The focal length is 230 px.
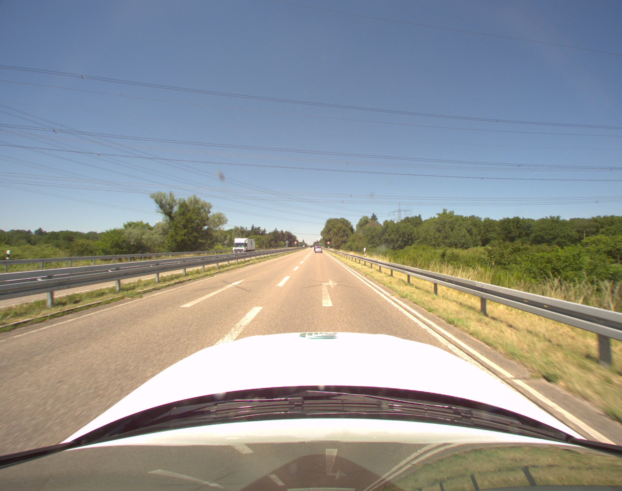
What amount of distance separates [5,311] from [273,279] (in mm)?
7650

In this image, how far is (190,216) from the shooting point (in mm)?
51707

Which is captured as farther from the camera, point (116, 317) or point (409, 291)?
point (409, 291)

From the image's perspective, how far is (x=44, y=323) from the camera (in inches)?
193

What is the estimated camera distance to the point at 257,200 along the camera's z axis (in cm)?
4524

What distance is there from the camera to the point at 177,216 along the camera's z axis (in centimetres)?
5149

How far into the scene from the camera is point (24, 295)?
5250mm

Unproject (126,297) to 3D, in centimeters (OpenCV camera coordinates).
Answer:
(-581, 162, 714)

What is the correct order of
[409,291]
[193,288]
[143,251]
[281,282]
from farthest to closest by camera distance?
1. [143,251]
2. [281,282]
3. [193,288]
4. [409,291]

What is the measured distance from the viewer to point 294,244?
7337 centimetres

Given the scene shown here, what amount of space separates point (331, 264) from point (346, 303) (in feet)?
43.5

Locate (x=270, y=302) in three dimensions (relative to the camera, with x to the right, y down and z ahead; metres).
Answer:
(-1.25, 1.60, 6.45)

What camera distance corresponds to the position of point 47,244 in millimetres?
42728

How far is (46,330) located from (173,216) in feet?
179

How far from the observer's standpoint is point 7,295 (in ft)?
16.4

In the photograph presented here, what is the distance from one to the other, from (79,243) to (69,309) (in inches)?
2175

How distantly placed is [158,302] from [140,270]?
9.87 feet

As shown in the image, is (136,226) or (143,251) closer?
(143,251)

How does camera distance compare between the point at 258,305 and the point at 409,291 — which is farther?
the point at 409,291

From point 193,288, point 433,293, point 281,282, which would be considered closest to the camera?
point 433,293

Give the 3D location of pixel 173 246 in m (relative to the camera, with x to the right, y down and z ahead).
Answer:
(-31.15, 0.51, 51.13)

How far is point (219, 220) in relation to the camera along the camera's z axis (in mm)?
59583

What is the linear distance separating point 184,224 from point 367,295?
5334 centimetres
